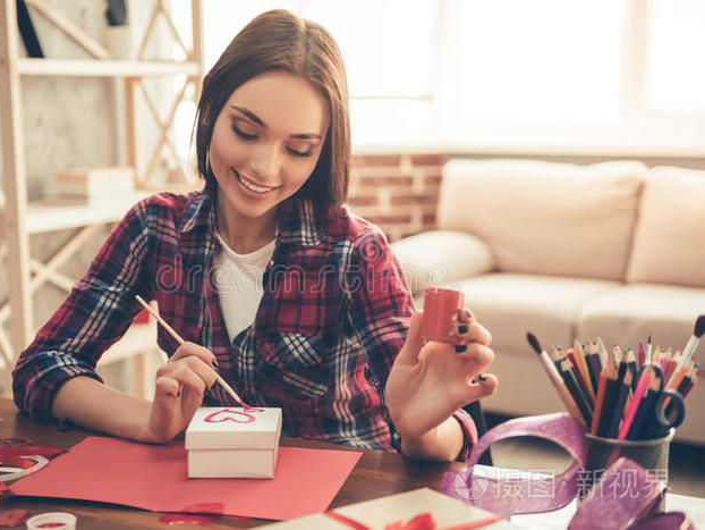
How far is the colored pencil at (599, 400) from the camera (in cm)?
79.4
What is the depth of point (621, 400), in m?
0.787
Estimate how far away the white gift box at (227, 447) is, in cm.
94.2
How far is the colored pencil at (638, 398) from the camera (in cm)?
78.0
